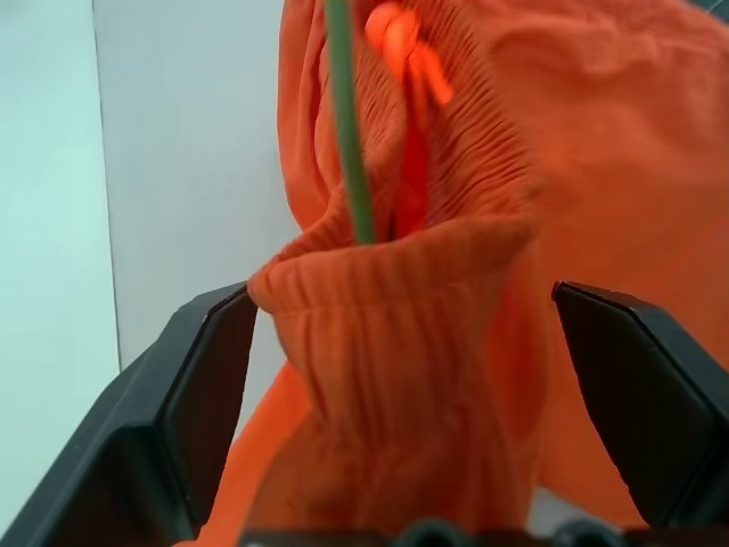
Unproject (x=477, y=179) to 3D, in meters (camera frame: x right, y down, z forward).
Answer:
(0.024, -0.019, 0.096)

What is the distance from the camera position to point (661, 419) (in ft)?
0.229

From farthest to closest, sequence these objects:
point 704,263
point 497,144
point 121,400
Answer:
point 704,263
point 497,144
point 121,400

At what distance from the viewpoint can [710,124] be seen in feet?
0.683

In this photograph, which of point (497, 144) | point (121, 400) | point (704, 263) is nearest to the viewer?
point (121, 400)

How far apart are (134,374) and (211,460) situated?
0.065 ft

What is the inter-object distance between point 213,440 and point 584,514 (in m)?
0.158

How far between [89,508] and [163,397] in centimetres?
1.5

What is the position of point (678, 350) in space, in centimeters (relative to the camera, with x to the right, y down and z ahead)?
(4.8, 1.3, 6.9)

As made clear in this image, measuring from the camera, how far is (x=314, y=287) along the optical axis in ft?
0.237

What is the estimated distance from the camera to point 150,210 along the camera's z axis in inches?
11.70

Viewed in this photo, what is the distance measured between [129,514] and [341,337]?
0.038 m

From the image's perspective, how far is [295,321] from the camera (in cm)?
7.6

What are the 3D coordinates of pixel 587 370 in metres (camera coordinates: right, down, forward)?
(0.044, 0.020, 0.089)

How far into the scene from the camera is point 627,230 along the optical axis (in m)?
0.201

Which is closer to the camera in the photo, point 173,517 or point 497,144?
point 173,517

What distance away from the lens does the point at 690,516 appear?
6.5 cm

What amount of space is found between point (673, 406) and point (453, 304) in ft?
0.118

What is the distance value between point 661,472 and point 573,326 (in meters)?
0.030

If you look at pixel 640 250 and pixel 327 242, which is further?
pixel 640 250

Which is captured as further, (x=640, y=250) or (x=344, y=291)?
(x=640, y=250)

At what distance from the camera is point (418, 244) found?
67mm

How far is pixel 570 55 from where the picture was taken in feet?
0.718
